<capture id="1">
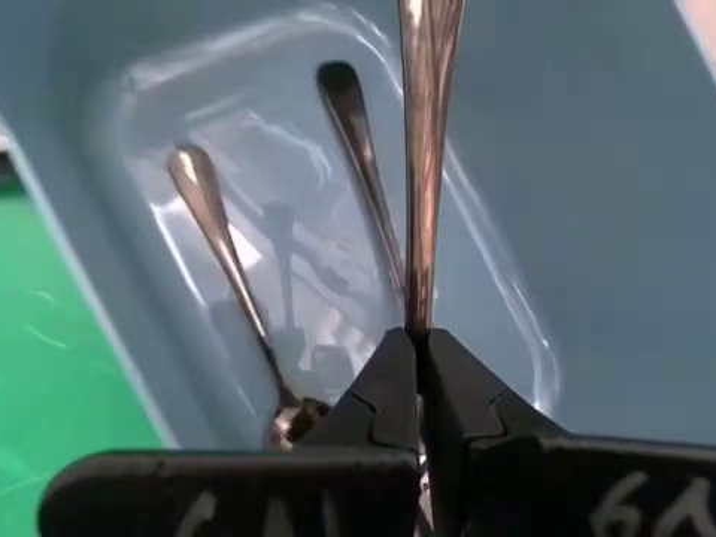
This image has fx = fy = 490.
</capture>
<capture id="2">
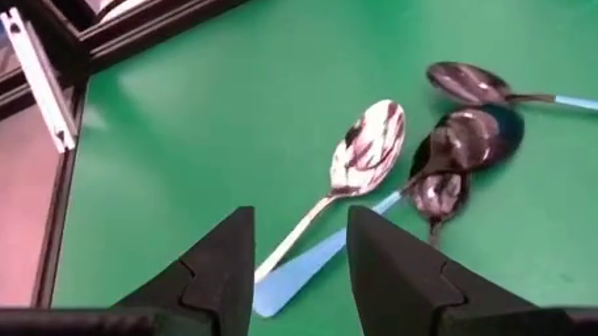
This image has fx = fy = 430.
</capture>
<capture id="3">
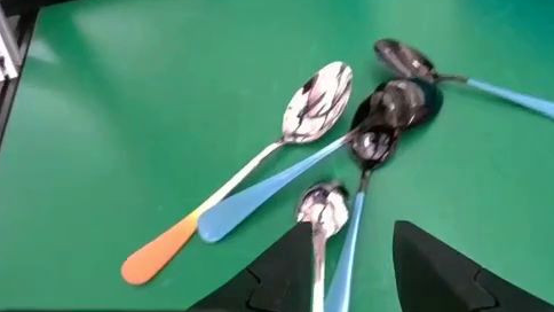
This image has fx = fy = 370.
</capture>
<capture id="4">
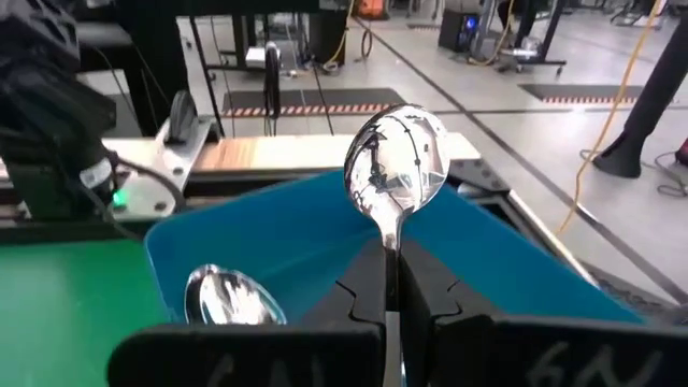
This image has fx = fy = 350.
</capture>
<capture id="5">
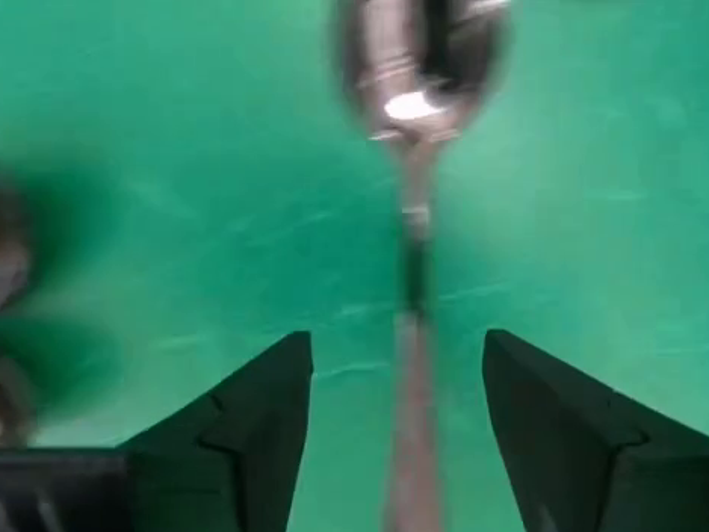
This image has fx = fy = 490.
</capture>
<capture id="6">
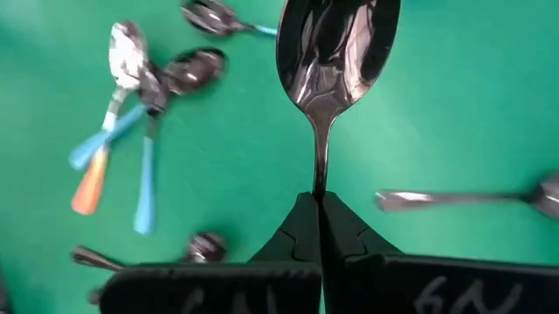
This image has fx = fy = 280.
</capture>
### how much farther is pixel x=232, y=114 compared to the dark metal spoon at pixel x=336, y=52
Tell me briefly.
18.5 cm behind.

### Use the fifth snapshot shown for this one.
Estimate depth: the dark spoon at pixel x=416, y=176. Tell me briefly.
Approximately 13.5 cm.

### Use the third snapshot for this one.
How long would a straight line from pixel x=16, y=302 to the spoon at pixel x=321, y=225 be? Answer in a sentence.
My estimate is 20.2 cm.

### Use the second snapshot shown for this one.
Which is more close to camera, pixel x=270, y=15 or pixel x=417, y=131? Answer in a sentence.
Pixel x=417, y=131 sits closer.

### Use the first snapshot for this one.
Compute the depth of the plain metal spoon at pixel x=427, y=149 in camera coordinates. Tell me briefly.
Close to 10.9 cm.

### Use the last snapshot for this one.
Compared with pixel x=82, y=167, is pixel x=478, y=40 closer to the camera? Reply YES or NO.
YES

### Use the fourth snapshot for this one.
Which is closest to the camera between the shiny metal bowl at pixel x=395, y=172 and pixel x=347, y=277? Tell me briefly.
Pixel x=347, y=277, it seems.

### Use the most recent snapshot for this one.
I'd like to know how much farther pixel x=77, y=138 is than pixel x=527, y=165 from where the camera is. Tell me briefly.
Close to 7.1 cm.

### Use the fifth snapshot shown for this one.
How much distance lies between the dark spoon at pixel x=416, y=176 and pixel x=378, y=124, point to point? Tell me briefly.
Close to 1.7 cm.

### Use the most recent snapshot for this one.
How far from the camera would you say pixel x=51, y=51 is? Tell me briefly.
About 32.1 cm from the camera.

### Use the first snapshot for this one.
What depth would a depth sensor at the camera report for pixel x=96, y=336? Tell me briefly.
Close to 20.3 cm.

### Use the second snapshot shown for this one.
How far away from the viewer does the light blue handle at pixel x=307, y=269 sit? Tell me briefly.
About 25.3 cm.

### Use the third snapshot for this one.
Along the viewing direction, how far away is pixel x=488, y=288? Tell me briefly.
Estimated at 6.2 cm.

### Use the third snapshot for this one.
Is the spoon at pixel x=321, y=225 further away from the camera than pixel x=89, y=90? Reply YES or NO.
NO

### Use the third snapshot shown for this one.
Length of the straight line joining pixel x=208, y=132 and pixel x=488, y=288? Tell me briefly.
Roughly 25.4 cm in a straight line.

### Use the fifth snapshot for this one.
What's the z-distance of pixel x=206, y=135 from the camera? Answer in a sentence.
It's about 13.6 cm away.

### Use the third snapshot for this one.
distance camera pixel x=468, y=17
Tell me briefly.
Roughly 31.5 cm from the viewpoint.

